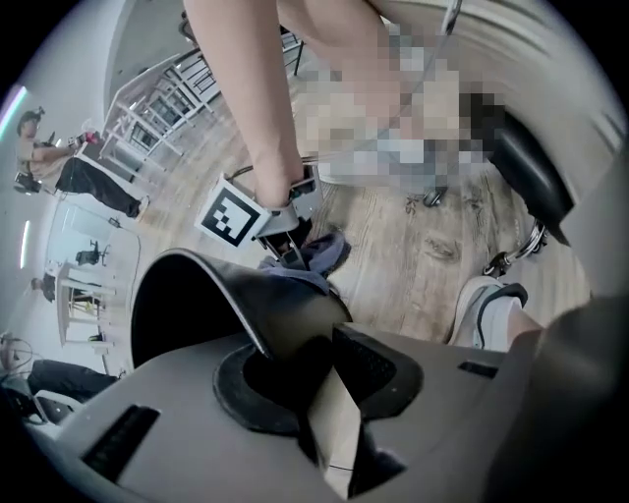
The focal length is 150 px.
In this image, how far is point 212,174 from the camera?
57.2cm

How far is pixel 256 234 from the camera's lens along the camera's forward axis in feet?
0.56

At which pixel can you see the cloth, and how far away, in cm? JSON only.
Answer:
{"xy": [319, 250], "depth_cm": 27.5}

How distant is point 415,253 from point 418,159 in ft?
0.61

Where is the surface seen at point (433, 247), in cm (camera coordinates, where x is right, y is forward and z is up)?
(23.8, 25.3, 0.9)

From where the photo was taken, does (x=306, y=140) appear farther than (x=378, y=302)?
Yes

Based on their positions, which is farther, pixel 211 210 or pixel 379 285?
pixel 379 285

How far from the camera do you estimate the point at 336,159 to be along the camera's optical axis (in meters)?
0.32

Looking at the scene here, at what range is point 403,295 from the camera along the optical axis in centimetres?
25.1

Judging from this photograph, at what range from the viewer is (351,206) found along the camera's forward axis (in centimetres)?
32.5

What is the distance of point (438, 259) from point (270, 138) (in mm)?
347

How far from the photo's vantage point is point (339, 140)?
15.81 inches

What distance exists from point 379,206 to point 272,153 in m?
0.24

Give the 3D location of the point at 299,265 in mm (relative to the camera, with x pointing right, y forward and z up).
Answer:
(-27, 242, -23)

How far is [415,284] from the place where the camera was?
0.25m

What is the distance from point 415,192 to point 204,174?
0.89 meters

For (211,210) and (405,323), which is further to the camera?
(405,323)

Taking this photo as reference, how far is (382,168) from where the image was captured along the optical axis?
0.27 meters
